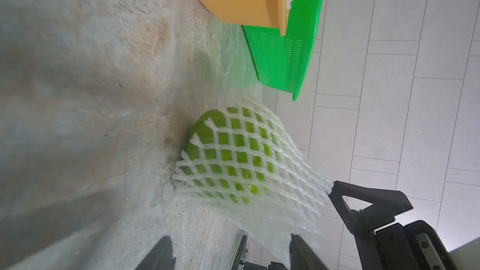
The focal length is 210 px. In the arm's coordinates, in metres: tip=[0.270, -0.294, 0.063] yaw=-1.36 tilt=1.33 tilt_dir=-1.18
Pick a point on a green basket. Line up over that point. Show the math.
Green basket: pixel (281, 55)
Where the gripper would land: (134, 221)
Gap right in the image: about 0.267 m
Gap up in the image: about 0.080 m
Image right, in the arm's axes = (cos(yaw), sin(yaw)) = (cos(-1.36), sin(-1.36)) = (0.209, -0.978)
Image up, in the arm's axes = (-sin(yaw), cos(yaw)) = (0.978, 0.209)
Move = gap right * image right + gap up * image up = 0.267 * (0.209, -0.978) + 0.080 * (0.978, 0.209) = (0.134, -0.244) m
Goal = tip + move = (0.270, -0.294) + (0.134, -0.244) = (0.404, -0.538) m
Distance to move = sqrt(0.134^2 + (-0.244)^2) = 0.278 m
Lined up before moving (within 0.02 m)? 0.278 >= 0.02, so no
